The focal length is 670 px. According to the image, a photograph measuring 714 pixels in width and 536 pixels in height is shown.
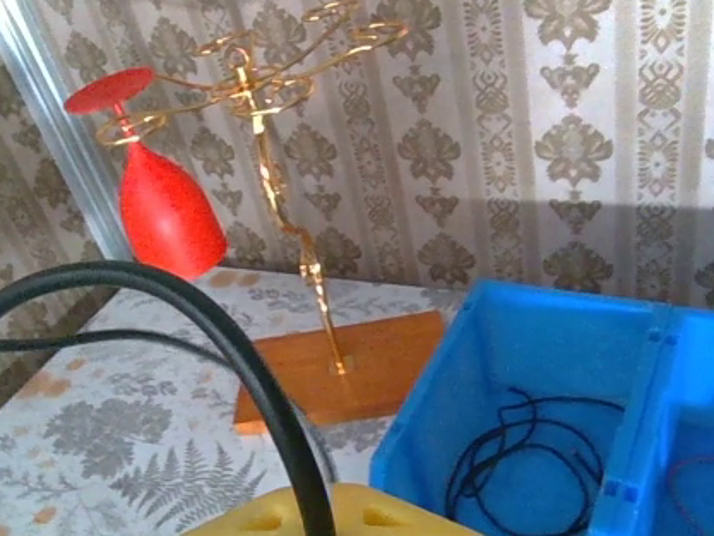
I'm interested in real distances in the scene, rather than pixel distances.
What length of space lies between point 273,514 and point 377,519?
0.01 metres

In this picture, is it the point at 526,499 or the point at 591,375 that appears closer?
the point at 526,499

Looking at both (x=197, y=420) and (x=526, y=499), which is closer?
(x=526, y=499)

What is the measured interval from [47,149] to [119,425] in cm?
40.6

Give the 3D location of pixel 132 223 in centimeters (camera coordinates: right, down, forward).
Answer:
(-19.0, -3.8, 55.4)

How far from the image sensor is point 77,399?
74.3 centimetres

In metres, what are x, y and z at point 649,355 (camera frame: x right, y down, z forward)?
(0.203, 0.061, 0.477)

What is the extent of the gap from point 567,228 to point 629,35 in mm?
199

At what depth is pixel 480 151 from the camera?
0.67m

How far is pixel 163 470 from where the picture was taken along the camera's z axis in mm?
630

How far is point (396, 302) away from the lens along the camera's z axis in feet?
2.50

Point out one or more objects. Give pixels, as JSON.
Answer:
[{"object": "black cable", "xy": [187, 310]}]

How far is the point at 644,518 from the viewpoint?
42.5 centimetres

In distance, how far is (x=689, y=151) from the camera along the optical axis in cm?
59.1

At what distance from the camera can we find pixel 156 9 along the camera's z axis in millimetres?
720

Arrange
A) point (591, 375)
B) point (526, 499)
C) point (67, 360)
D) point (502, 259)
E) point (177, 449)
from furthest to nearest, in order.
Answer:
1. point (67, 360)
2. point (502, 259)
3. point (177, 449)
4. point (591, 375)
5. point (526, 499)

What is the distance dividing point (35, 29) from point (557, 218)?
657 millimetres

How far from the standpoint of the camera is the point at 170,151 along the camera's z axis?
0.85 meters
